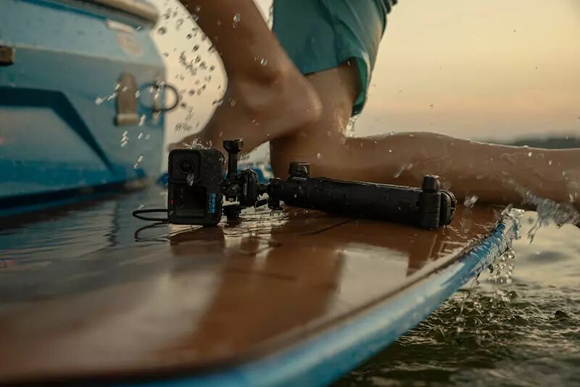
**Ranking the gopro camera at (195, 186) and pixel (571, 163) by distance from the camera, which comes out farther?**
pixel (571, 163)

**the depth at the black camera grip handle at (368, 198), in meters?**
0.987

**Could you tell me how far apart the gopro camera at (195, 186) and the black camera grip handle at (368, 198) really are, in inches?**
6.7

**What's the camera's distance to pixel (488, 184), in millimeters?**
1139

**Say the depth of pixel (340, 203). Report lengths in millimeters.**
1006

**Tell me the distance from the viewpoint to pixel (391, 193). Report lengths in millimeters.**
972

